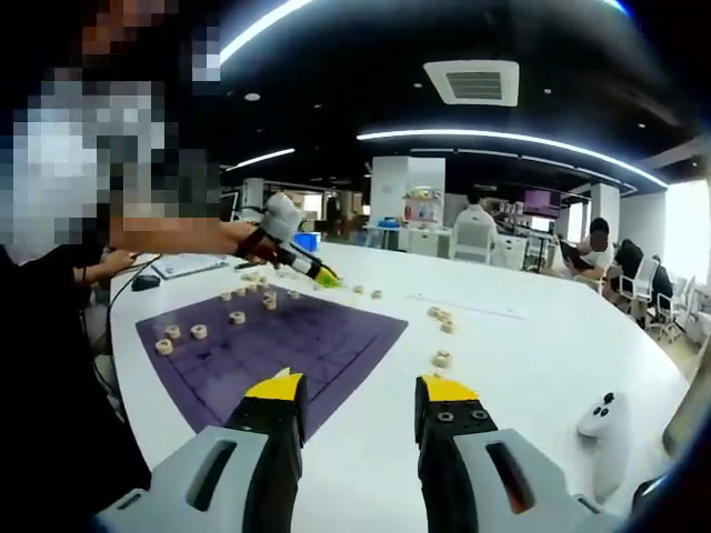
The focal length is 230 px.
### what is distance of the spot at column 239, row 274 to the camera
A) 25.4 inches B) 6.0 inches C) 52.3 inches D) 12.3 inches
A) 25.4 inches

### Compare the spot at column 490, row 225 with the spot at column 506, row 132: which one is closer to the camera?
A) the spot at column 506, row 132 B) the spot at column 490, row 225
B) the spot at column 490, row 225

### Let me know the depth of the spot at column 213, row 238.
A) 20.1 inches B) 14.0 inches
B) 14.0 inches

### The spot at column 536, row 253 is how far from the camera?
A) 143.7 inches B) 301.5 inches
A) 143.7 inches

### How far apart, point to point, are the spot at column 239, row 274 and the spot at column 536, row 253?
A) 311.1 inches B) 190.2 inches
B) 190.2 inches

